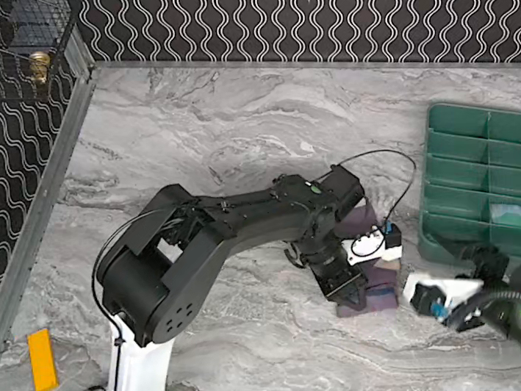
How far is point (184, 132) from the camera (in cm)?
112.0
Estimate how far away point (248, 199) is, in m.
0.633
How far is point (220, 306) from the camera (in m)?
0.893
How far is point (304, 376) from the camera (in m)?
0.827
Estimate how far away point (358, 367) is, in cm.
83.4
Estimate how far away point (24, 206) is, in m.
1.037
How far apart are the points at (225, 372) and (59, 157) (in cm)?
58.1
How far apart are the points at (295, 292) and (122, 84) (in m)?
0.605
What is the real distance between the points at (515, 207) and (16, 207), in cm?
89.8
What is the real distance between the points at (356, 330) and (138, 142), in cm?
56.1
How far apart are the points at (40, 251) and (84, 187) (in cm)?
13.5
